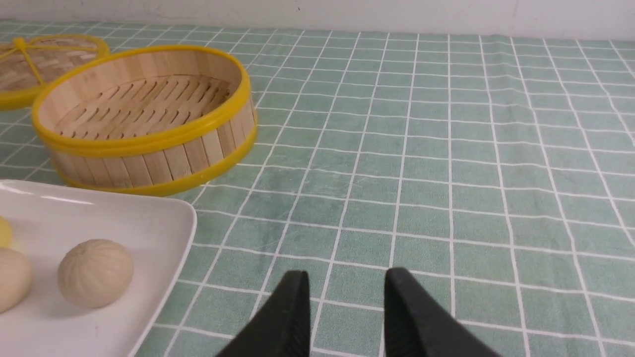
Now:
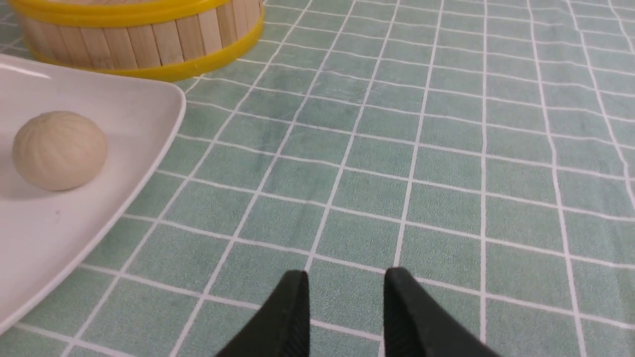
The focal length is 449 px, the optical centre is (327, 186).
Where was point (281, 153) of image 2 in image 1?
[279, 253]
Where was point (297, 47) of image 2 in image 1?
[287, 147]
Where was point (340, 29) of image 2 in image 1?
[323, 126]
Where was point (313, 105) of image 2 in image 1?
[304, 203]
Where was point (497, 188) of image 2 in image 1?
[464, 270]
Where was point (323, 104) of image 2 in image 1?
[313, 201]
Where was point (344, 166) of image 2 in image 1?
[333, 261]
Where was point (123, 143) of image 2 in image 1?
[145, 257]
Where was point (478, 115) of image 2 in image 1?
[446, 201]
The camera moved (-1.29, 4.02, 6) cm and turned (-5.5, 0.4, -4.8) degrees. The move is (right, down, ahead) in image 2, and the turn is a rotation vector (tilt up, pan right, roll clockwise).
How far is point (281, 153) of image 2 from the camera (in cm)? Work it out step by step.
Match in image 1: (279, 253)
Lens distortion: small
With the camera's turn undone = (279, 253) rotated by (5.5, -0.4, 4.8) degrees = (273, 205)
Parallax in y = 205 - 153 = 52 px
Pixels from centre = 205 - 186 = 19 px
Depth = (focal length * move down - pixels from centre * move ahead) / parallax = (449 * 4.02 - 19 * 6) / 52 = (1804.98 - 114) / 52 = 1690.98 / 52 = 32.5 cm
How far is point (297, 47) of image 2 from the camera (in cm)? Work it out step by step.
Match in image 1: (287, 147)
Lens distortion: small
With the camera's turn undone = (287, 147) rotated by (5.5, -0.4, 4.8) degrees = (289, 100)
Parallax in y = 100 - 47 = 53 px
Pixels from centre = 100 - 186 = -86 px
Depth = (focal length * move down - pixels from centre * move ahead) / parallax = (449 * 4.02 - (-86) * 6) / 53 = (1804.98 - (-516)) / 53 = 2320.98 / 53 = 43.8 cm
